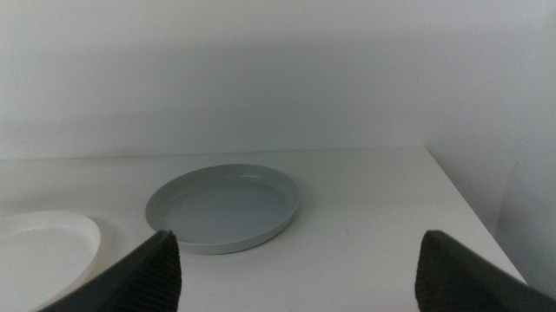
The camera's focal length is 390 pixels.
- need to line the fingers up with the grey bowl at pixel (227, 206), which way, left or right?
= left
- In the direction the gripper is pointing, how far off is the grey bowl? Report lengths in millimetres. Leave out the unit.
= 341
